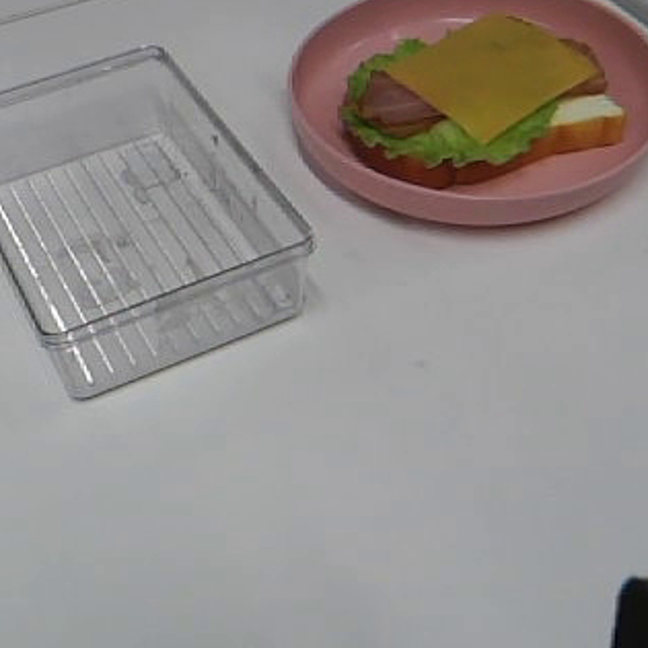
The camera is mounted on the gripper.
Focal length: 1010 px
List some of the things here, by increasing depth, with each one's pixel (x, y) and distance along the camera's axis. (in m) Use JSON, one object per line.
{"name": "sandwich", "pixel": [496, 95], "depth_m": 0.544}
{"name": "bread slice", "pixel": [589, 122], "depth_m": 0.547}

